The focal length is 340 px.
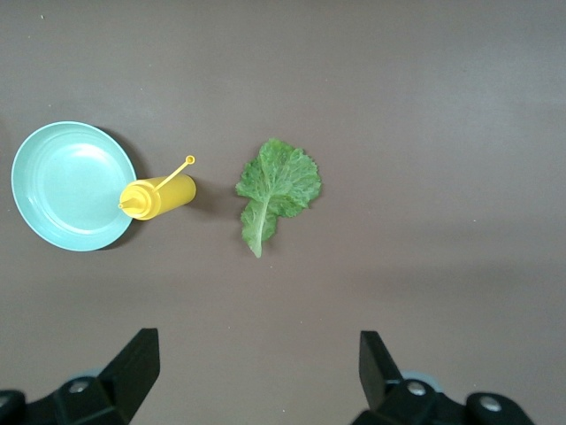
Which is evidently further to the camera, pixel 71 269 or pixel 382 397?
pixel 71 269

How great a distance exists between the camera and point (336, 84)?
50.0 centimetres

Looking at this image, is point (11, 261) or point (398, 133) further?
point (11, 261)

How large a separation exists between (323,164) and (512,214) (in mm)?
300

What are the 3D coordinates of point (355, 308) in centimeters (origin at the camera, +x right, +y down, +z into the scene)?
(11.5, 15.4, 55.6)

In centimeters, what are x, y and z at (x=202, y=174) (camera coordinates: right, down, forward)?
(-12.9, -6.1, 53.2)

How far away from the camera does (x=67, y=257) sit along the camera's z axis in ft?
1.855

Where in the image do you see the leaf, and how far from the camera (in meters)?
(276, 190), 0.510 meters

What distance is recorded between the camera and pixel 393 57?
491 millimetres

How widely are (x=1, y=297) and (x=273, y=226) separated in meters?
0.489

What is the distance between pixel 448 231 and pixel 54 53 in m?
0.660

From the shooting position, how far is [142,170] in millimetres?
535

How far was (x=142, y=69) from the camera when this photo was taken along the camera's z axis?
51.0cm

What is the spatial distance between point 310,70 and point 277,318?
391mm

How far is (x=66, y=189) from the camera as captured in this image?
21.21 inches

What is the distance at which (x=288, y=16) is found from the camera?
1.602 ft

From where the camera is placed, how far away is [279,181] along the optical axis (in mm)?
511

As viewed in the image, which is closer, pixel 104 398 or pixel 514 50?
pixel 104 398
